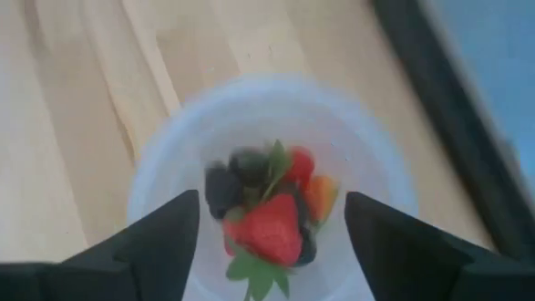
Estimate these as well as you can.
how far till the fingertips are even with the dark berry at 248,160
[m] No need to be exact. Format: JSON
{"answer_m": 0.03}
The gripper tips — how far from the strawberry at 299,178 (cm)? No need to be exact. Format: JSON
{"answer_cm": 4}
